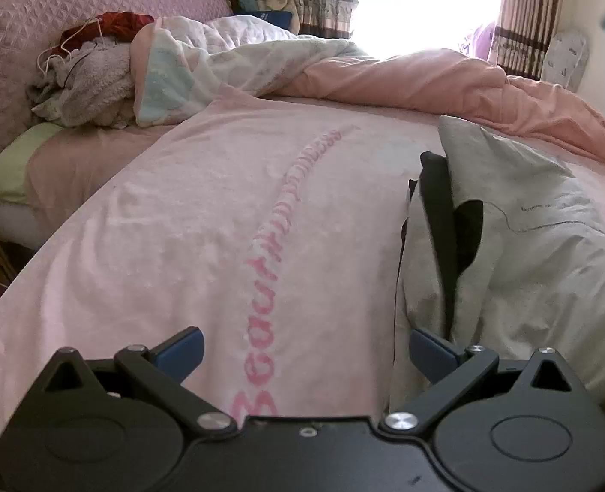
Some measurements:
Does pixel <445, 100> lie farther from the camera than the pale pink blanket at <199, 238>? Answer: Yep.
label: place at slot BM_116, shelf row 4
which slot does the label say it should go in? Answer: it should go in slot BM_116.
If I'm looking through this camera, how far away is the red cloth at <117, 21> in centimeters? Number only. Answer: 69.2
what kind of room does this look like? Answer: a bedroom
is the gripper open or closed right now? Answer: it's open, with a wide gap between the two fingers.
How much farther than pixel <91, 333> is pixel <402, 13> from the camera in centimeters? Number only. Answer: 204.8
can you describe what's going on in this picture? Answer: a black two-fingered gripper is over a bed with a pale pink cover that has darker pink lettering on it. a folded grey garment lies on the right, and rumpled bedding and a pile of cloths are further back. there's a bright window with striped curtains behind it all.
